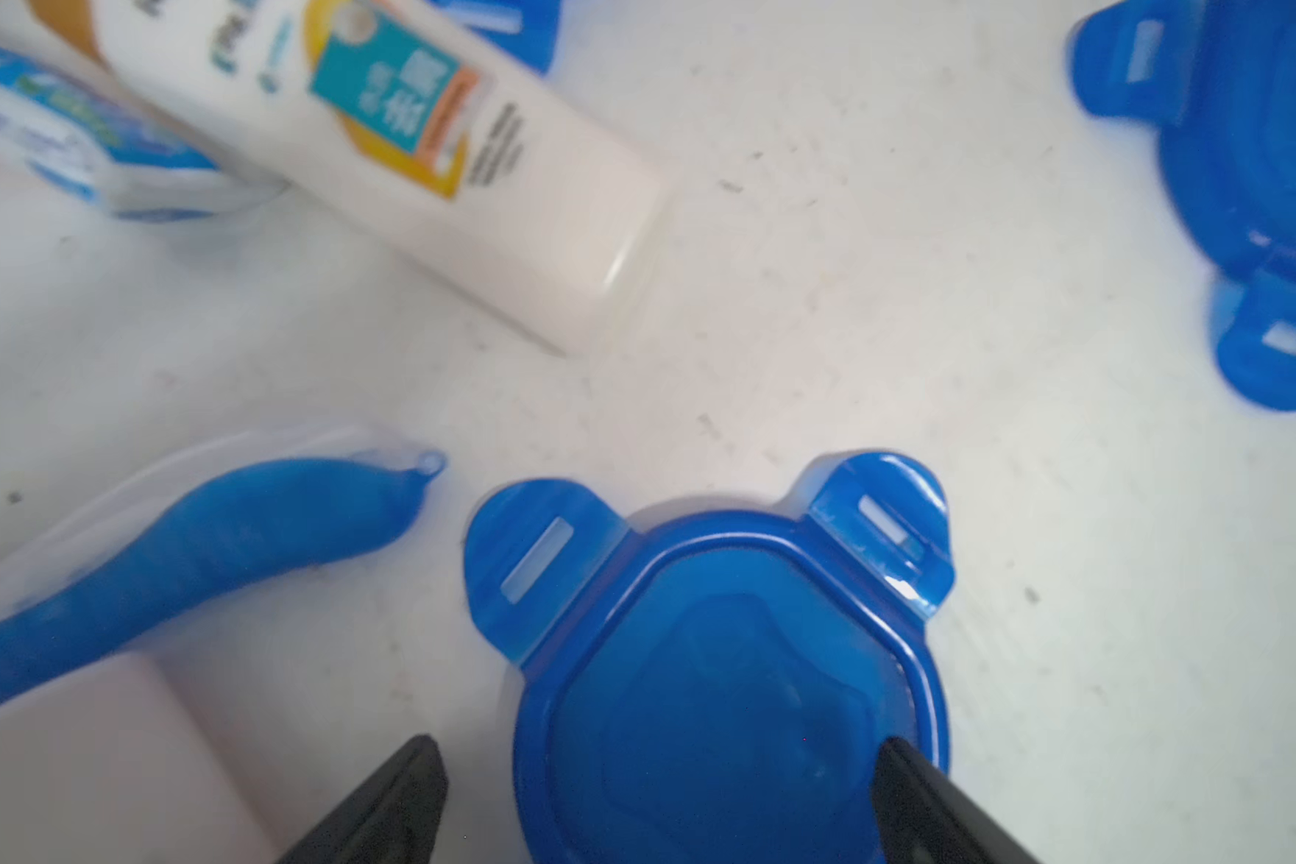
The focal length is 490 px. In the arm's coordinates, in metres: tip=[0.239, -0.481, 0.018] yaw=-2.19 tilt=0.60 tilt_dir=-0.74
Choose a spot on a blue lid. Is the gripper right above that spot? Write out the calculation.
Blue lid: at (714, 645)
Spot straight below the gripper: (629, 750)
Offset right in the picture ≈ 0.017 m
Offset up in the picture ≈ 0.018 m
Picture right, in the arm's axes = (cos(yaw), sin(yaw)) = (cos(-2.19), sin(-2.19)) = (-0.580, -0.814)
Picture up, in the arm's axes = (-sin(yaw), cos(yaw)) = (0.814, -0.580)
Move = offset right × picture right + offset up × picture up = 0.017 × (-0.580, -0.814) + 0.018 × (0.814, -0.580) = (0.005, -0.024) m
New position = tip + move = (0.239, -0.481) + (0.005, -0.024) = (0.244, -0.505) m
Length of the move = √(0.005² + (-0.024)²) = 0.025 m
Lined up (within 0.02 m)? 0.025 ≥ 0.02, so no
